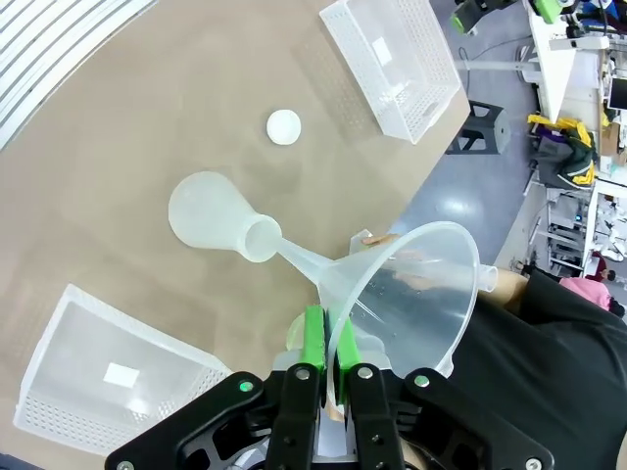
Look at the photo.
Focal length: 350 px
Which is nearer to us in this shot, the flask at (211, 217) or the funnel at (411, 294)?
The funnel
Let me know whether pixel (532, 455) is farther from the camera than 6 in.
No
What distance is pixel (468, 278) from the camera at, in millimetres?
Approx. 164 mm
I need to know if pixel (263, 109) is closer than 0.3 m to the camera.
No
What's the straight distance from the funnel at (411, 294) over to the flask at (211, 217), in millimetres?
Approx. 261 mm
